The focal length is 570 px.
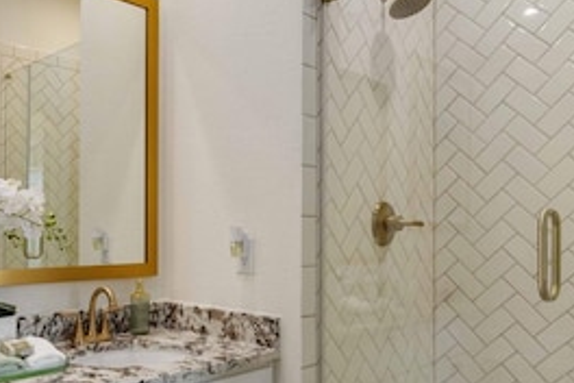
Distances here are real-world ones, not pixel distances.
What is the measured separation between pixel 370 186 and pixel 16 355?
1363mm

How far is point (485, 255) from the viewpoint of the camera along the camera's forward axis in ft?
7.83

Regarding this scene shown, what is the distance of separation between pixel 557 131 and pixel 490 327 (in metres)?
0.78

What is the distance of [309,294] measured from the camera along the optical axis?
6.11ft

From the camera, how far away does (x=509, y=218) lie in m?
2.32

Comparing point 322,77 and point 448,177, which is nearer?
point 322,77

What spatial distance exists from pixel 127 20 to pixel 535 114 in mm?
1569

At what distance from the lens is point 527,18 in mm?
2243

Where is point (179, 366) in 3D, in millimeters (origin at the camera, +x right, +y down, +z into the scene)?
(-307, 493, 1520)

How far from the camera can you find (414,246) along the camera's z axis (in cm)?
232

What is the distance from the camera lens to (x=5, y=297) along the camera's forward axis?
173 cm

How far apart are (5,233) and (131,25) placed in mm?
969

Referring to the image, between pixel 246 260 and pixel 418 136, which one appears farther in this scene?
pixel 418 136

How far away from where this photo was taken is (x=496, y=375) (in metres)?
2.36

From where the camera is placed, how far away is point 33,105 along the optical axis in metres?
1.82

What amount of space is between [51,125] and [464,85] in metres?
1.62

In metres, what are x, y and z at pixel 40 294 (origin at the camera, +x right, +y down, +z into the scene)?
(-0.86, 0.36, 1.82)

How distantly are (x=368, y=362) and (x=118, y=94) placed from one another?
4.54 feet

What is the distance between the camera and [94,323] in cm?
189

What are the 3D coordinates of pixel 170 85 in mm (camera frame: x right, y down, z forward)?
(-481, -415, 2263)

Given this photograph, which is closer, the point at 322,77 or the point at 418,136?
the point at 322,77
